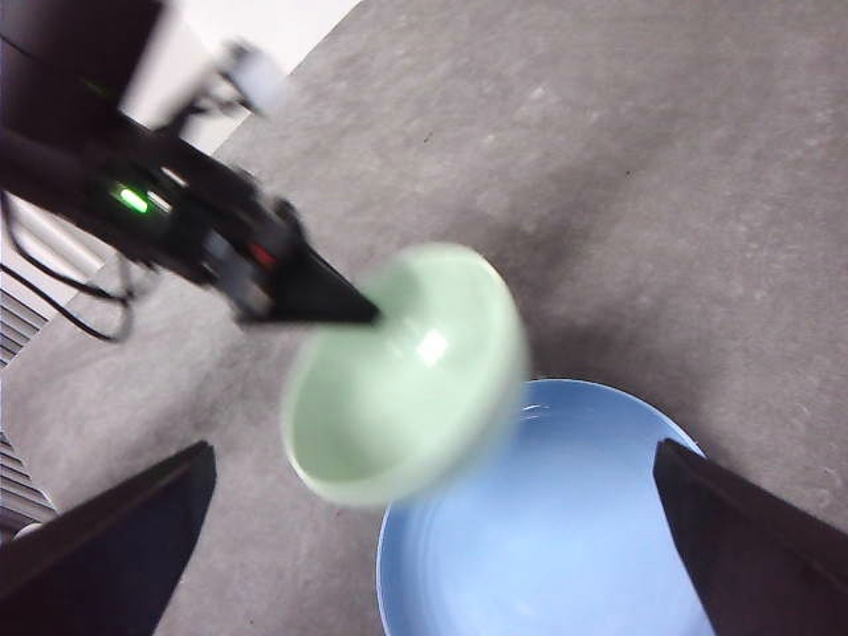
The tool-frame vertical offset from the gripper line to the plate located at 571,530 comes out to 16.9 centimetres down.
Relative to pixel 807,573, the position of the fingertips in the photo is higher.
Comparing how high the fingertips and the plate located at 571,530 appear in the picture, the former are higher.
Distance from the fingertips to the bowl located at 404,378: 23.1 centimetres.
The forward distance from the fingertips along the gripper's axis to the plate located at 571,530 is 17.4 centimetres.
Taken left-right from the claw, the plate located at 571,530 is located 7.9 centimetres right.
